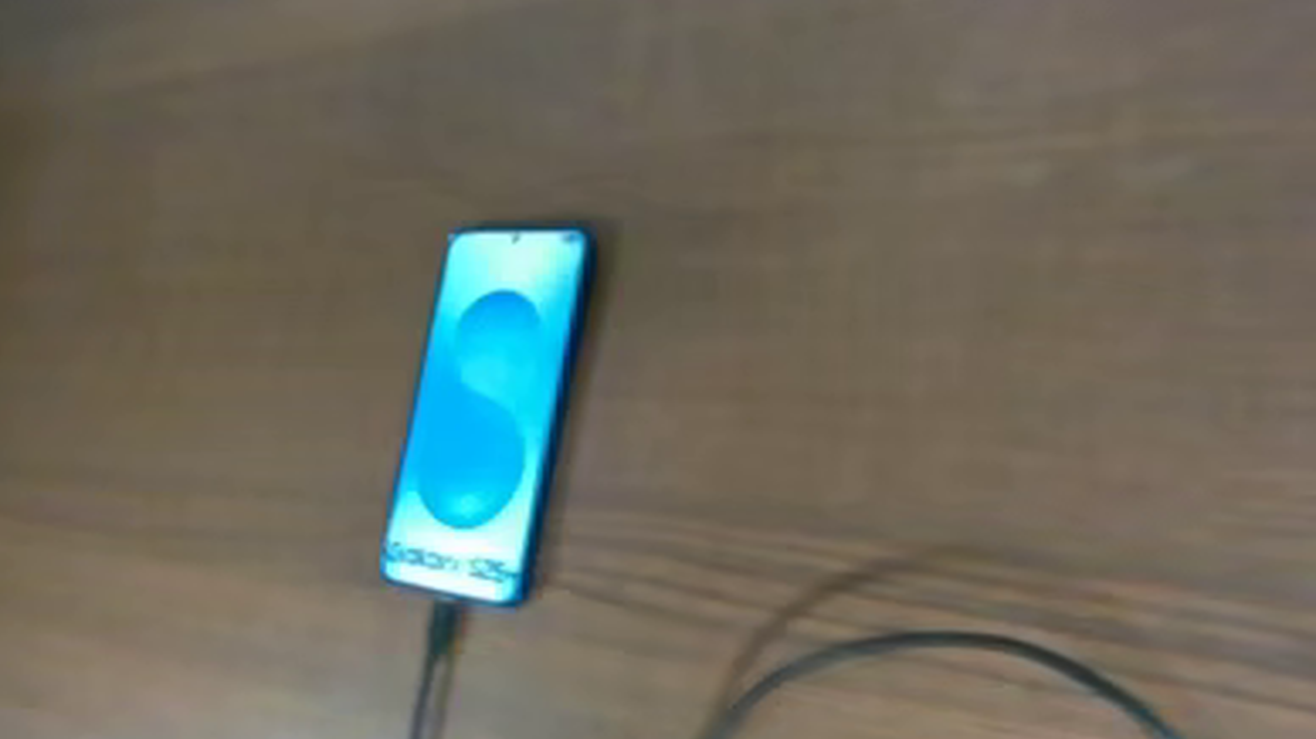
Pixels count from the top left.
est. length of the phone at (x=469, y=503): 6.2 in
